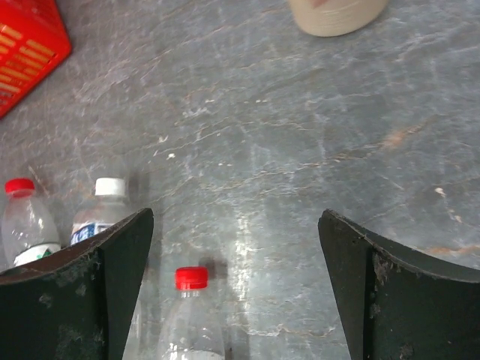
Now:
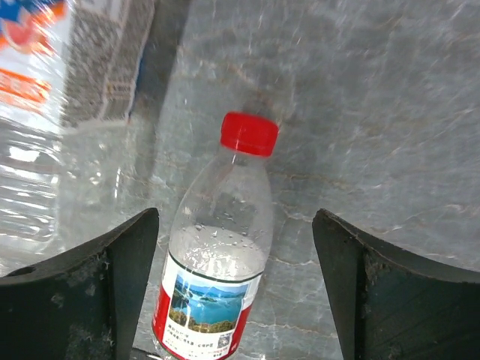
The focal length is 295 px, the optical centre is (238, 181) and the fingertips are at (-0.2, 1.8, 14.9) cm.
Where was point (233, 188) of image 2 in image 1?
[184, 313]
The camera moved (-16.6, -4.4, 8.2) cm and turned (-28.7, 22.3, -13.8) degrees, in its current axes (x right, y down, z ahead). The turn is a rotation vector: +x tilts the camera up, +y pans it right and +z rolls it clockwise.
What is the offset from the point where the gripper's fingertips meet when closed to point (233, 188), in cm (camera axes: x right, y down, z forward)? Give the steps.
In image 1: (184, 313)
Lens distortion: small
With the camera's turn undone = (184, 313) rotated by (28.7, -22.3, 13.8) degrees = (42, 132)
Parallax in x = 42 − 233 = -191 px
Pixels from centre = 42 − 238 = -196 px
Depth = (focal length × move right − pixels from centre × move ahead) ÷ parallax = (295 × (-16.6) − (-196) × 8.2) ÷ (-191) = (-4897 − (-1607.2)) ÷ (-191) = -3289.8 ÷ (-191) = 17.2 cm
Right of the camera = (x − centre x) × depth ÷ focal length = (233 − 238) × 17.2 ÷ 295 = -0.3 cm
Down from the camera = (y − centre y) × depth ÷ focal length = (188 − 181) × 17.2 ÷ 295 = 0.4 cm
Offset = (right, down, depth) − fingertips = (-0.3, 0.4, 17.2) − (-0.2, 1.8, 14.9) = (-0.1, -1.4, 2.3) cm
Between the fingers? no
